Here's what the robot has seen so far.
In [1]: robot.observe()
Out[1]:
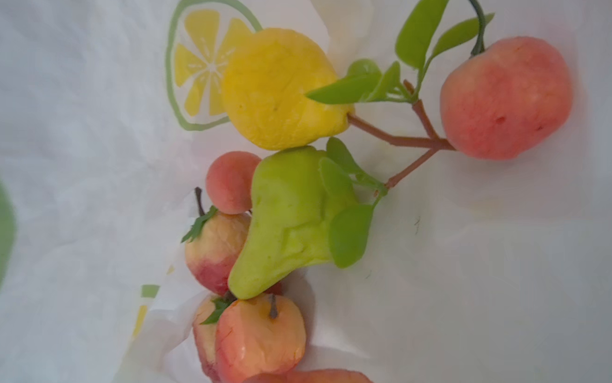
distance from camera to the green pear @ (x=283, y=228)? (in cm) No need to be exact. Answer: I'd say 14 cm.
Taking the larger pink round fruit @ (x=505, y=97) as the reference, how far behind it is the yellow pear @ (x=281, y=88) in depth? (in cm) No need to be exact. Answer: Estimated 2 cm.
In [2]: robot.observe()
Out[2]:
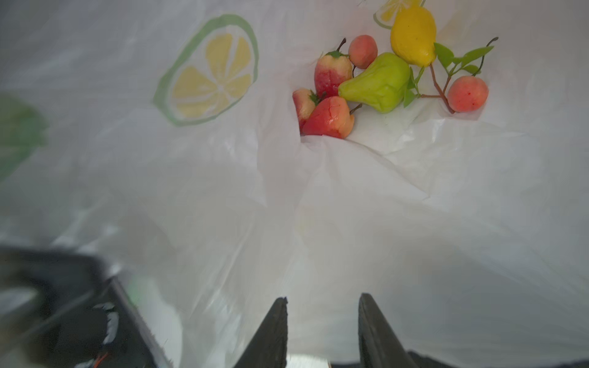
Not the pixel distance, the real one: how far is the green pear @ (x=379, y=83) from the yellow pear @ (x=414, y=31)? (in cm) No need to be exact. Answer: I'd say 6 cm.
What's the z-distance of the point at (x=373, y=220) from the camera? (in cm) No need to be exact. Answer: I'd estimate 24 cm.
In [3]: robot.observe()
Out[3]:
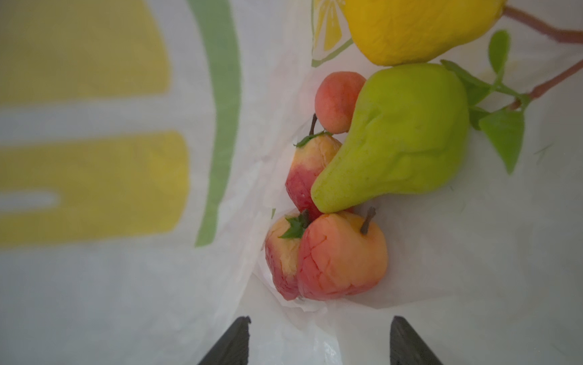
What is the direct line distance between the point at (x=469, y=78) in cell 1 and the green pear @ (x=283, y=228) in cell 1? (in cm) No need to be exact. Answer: They're about 9 cm apart.
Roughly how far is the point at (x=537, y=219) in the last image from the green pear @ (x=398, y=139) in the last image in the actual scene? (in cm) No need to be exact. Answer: The distance is about 7 cm.
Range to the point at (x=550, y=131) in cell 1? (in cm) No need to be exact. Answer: Close to 11 cm.
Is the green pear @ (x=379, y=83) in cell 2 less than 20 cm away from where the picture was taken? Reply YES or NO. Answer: NO
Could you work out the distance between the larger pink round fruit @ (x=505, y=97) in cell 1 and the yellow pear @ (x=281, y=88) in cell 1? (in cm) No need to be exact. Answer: About 8 cm apart.
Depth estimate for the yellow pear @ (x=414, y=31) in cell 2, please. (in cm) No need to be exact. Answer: Its depth is about 23 cm.
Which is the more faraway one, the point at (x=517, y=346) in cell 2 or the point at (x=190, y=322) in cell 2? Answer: The point at (x=190, y=322) in cell 2 is further.
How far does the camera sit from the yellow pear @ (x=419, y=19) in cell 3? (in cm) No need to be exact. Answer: The yellow pear @ (x=419, y=19) in cell 3 sits about 9 cm away.
